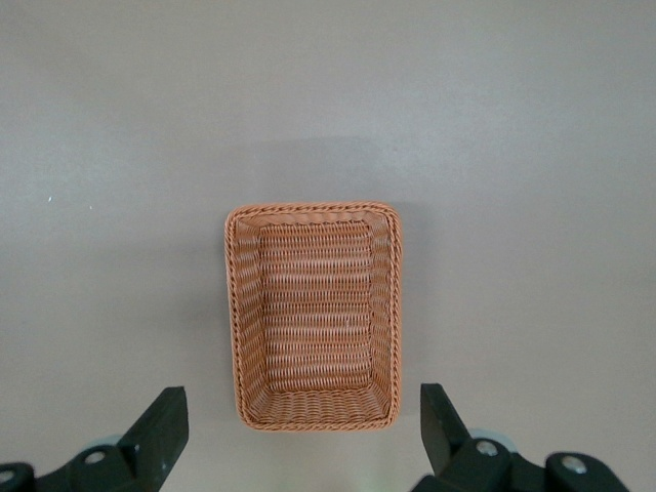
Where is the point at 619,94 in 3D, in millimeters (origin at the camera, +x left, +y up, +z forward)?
(-415, 219, 563)

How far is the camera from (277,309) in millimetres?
628

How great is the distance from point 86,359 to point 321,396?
1.293 ft

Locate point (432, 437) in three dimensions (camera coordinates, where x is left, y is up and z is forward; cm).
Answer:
(-3.5, -6.5, 13.5)

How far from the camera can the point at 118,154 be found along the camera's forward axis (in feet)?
1.974

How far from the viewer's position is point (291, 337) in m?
0.635

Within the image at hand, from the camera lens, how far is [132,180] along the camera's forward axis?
60.7cm

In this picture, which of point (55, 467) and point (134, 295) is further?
point (55, 467)

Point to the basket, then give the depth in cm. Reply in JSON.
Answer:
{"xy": [315, 317], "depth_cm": 62.9}

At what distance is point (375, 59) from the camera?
56.9cm

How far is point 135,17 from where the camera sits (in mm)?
571

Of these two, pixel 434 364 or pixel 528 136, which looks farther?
pixel 434 364

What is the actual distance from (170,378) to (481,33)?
713 millimetres

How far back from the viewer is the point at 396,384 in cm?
59.1

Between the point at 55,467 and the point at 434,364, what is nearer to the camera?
the point at 434,364

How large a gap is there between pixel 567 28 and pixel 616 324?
0.448 m

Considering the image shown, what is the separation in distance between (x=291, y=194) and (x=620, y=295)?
0.530 m

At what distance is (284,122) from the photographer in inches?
23.09
